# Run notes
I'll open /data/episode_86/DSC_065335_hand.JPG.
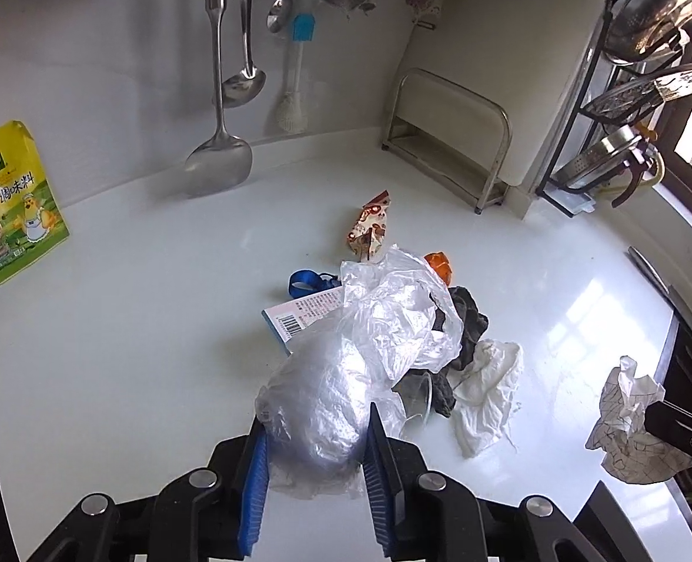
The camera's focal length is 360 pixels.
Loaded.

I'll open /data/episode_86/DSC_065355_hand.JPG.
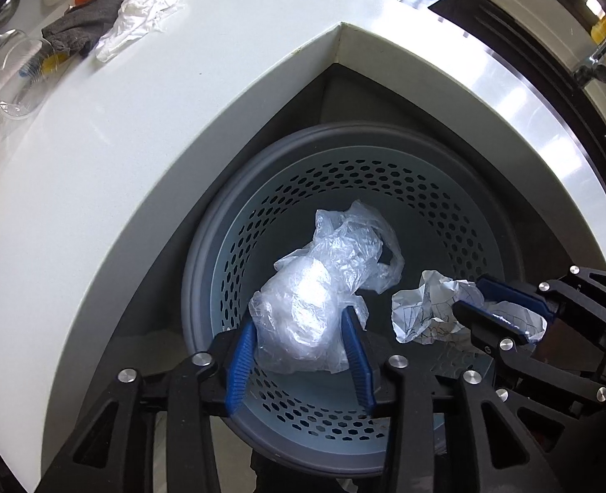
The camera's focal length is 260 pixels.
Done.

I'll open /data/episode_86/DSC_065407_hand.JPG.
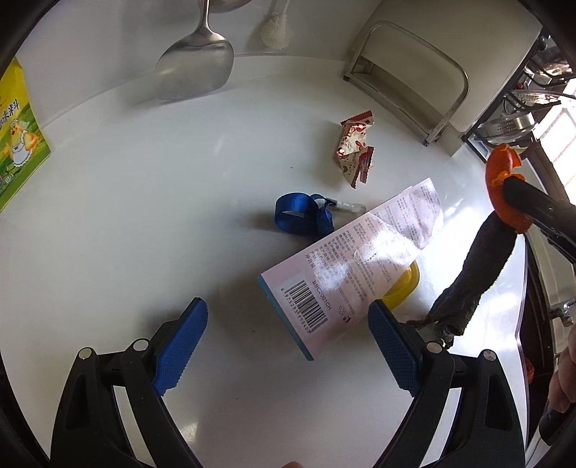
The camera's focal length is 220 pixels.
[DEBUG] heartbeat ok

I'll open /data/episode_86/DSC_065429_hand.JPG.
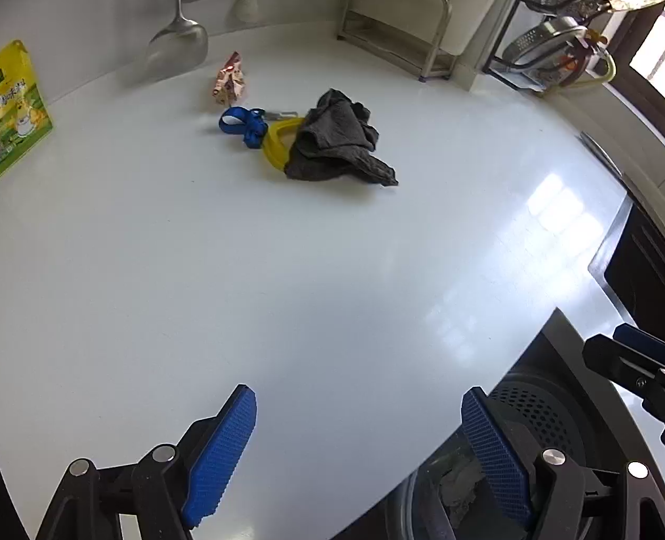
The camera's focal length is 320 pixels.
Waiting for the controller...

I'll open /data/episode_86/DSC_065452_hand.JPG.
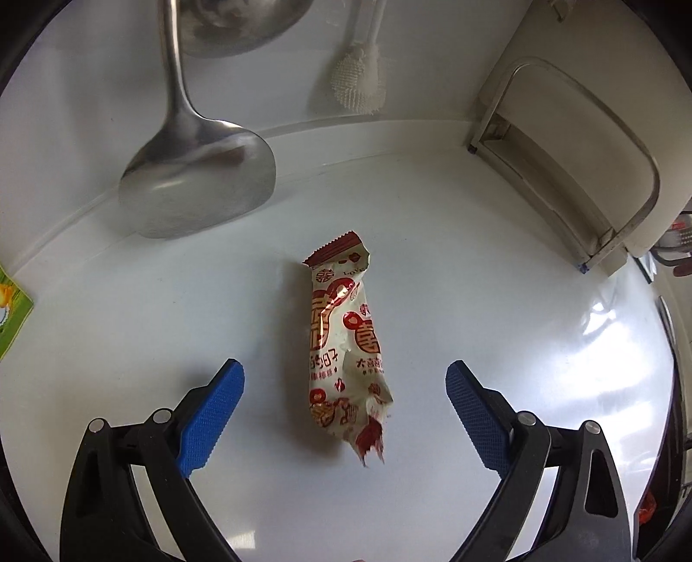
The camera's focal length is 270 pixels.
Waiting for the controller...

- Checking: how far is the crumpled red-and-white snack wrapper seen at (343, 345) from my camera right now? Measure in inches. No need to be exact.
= 5
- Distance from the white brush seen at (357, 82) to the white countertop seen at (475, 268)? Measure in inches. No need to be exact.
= 7
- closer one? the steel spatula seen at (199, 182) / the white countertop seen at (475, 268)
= steel spatula
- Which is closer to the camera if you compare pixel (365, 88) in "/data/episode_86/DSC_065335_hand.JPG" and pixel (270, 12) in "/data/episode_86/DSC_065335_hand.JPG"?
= pixel (270, 12) in "/data/episode_86/DSC_065335_hand.JPG"
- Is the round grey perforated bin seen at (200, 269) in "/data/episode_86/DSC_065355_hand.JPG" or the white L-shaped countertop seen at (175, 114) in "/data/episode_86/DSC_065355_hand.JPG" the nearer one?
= white L-shaped countertop
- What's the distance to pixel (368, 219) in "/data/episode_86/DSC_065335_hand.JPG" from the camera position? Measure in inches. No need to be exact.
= 17
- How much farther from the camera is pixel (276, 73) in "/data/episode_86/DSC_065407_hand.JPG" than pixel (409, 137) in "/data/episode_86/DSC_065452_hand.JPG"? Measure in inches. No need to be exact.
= 2
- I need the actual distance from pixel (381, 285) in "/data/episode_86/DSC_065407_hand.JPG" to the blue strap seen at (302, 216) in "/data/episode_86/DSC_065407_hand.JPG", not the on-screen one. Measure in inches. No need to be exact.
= 3
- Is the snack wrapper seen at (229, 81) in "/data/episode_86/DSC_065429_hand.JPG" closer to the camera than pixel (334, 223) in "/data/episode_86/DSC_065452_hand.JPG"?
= no
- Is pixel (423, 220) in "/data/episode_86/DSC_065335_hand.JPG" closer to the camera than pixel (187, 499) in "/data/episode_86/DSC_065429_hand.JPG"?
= no
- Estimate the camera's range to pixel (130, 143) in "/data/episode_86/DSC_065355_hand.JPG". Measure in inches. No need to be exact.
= 3
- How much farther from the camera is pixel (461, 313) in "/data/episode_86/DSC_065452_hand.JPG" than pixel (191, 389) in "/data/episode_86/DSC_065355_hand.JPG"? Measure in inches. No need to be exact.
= 4
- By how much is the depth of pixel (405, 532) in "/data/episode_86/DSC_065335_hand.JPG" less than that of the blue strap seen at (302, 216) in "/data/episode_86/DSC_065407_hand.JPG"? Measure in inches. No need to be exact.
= 4
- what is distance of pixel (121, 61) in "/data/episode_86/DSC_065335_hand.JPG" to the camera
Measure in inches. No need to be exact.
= 12
